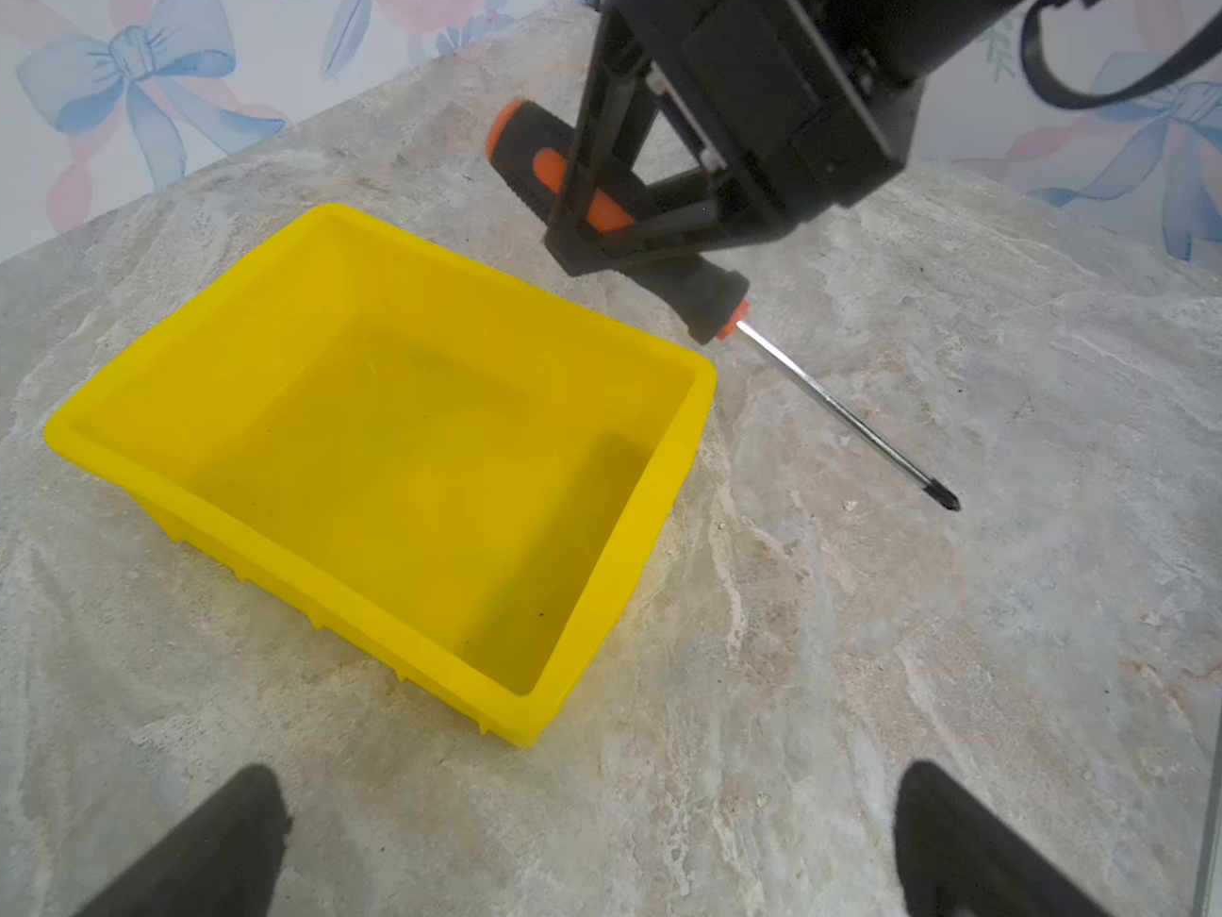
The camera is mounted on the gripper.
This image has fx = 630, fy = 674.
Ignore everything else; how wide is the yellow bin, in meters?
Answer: 0.176 m
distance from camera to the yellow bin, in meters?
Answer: 0.356 m
